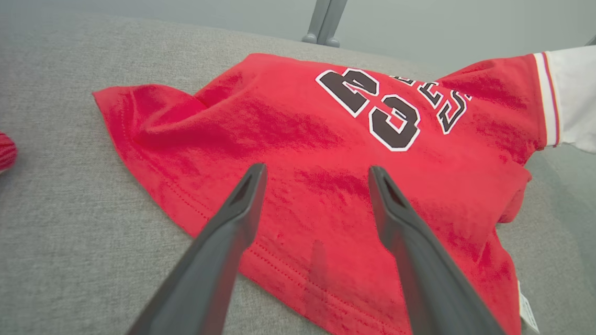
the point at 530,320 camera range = 6.8 in
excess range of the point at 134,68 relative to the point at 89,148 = 2.0 in
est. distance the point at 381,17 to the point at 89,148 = 26.6 in
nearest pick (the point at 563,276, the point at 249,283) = The point at 249,283
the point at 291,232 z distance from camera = 6.1 in
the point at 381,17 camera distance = 24.2 in
